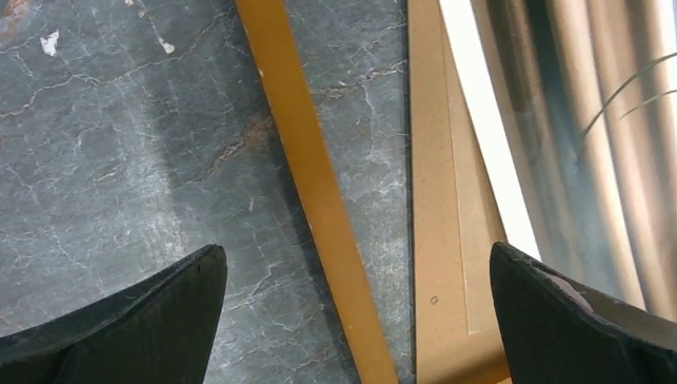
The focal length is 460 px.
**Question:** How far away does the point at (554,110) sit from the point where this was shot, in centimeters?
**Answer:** The depth is 26.8 cm.

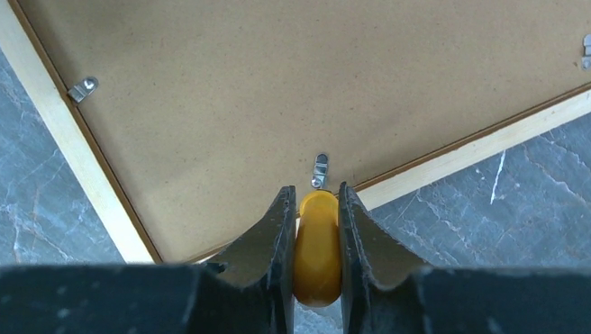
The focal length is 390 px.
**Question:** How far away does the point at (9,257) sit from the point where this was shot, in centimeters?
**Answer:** The depth is 25.0 cm.

